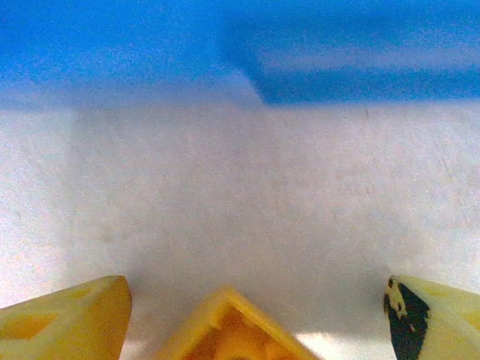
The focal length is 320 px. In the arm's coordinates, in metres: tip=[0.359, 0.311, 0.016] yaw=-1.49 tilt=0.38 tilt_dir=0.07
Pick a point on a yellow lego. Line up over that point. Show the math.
Yellow lego: at (227, 333)
Going straight down, the gripper lands at: (257, 293)
Offset right in the image ≈ -0.008 m
Offset up in the image ≈ -0.008 m
Image right, in the arm's axes = (cos(yaw), sin(yaw)) = (cos(-1.49), sin(-1.49)) = (0.081, -0.997)
Image up, in the arm's axes = (-sin(yaw), cos(yaw)) = (0.997, 0.081)
Move = offset right × image right + offset up × image up = -0.008 × (0.081, -0.997) + (-0.008) × (0.997, 0.081) = (-0.009, 0.007) m
New position = tip + move = (0.359, 0.311) + (-0.009, 0.007) = (0.350, 0.318) m
Length of the move = √((-0.009)² + 0.007²) = 0.011 m
Lined up to begin with (within 0.02 m)? 0.011 < 0.02, so yes
